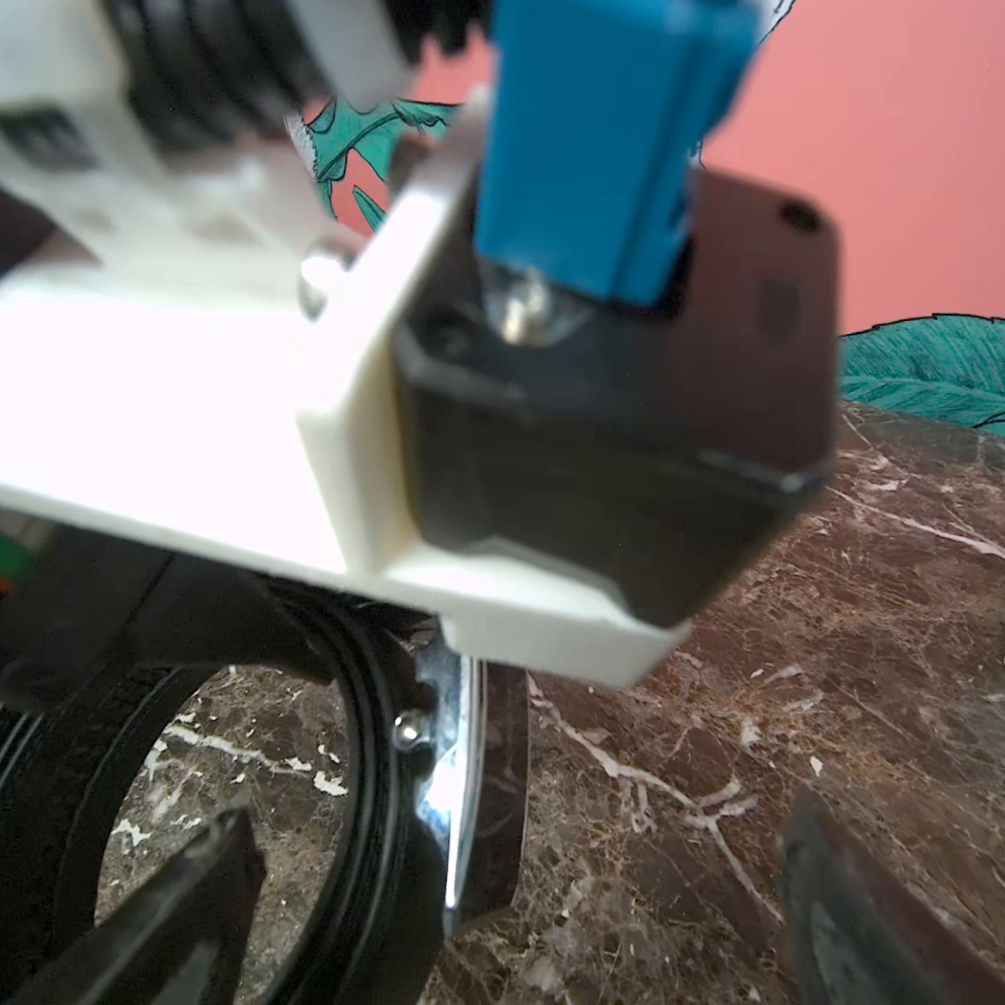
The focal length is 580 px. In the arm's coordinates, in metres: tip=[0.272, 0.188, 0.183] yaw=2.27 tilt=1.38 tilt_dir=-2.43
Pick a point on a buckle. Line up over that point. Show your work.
Buckle: pixel (466, 779)
Spot straight below the gripper: (517, 833)
Error right in the picture ≈ -0.009 m
Error up in the picture ≈ 0.006 m
Picture right, in the arm's axes = (cos(yaw), sin(yaw)) = (cos(2.27), sin(2.27)) = (-0.644, 0.765)
Picture up, in the arm's axes = (-sin(yaw), cos(yaw)) = (-0.765, -0.644)
Move = error right * picture right + error up * picture up = -0.009 * (-0.644, 0.765) + 0.006 * (-0.765, -0.644) = (0.001, -0.011) m
Target = tip + move = (0.272, 0.188) + (0.001, -0.011) = (0.273, 0.177) m
Length of the move = sqrt(0.001^2 + (-0.011)^2) = 0.011 m
Lined up to begin with (within 0.02 m)? 0.011 < 0.02, so yes
